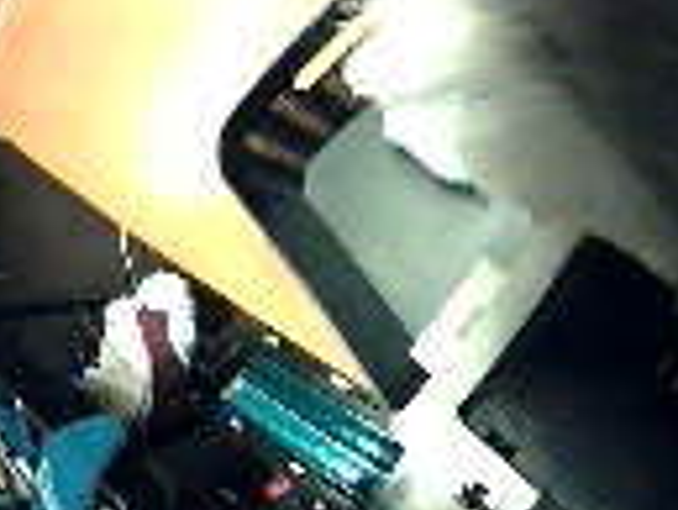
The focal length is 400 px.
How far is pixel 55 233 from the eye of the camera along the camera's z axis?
7.030 ft

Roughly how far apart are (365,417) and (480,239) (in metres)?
0.254

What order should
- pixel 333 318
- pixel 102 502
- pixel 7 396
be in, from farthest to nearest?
pixel 7 396
pixel 102 502
pixel 333 318

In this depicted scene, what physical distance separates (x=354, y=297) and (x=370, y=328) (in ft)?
0.120

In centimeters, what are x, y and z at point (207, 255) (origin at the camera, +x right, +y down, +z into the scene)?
(-17.5, -0.3, 51.1)

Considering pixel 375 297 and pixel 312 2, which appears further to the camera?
pixel 312 2

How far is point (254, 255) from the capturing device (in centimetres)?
48.2

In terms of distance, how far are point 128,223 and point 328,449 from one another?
455 millimetres

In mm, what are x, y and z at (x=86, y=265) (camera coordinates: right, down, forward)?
(-1431, 27, 1994)

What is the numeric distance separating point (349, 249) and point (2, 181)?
348.2 cm

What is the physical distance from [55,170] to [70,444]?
534mm

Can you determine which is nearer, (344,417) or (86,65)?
(344,417)

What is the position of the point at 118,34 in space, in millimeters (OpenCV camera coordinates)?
(-392, -419, 616)

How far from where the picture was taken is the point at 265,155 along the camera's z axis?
388 millimetres

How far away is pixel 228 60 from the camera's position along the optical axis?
1.676 ft

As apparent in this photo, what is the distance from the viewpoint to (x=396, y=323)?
0.396 m

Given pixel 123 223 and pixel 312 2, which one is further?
pixel 123 223

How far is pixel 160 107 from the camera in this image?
55.7 centimetres

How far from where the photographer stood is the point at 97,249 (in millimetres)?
1957

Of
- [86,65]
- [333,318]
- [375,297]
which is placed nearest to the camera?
[333,318]

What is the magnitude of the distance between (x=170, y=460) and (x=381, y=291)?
42.7 centimetres

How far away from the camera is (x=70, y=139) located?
25.90 inches

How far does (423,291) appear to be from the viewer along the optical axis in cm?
39.7
